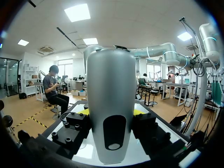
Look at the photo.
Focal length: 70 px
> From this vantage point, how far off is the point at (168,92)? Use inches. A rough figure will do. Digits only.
153
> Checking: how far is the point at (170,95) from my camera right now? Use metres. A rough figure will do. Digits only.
3.27
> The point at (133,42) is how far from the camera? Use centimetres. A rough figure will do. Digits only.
300
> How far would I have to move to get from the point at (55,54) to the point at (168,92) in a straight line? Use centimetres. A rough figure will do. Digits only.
779
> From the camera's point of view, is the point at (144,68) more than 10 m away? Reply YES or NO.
NO
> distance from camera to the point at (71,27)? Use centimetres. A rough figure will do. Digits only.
163
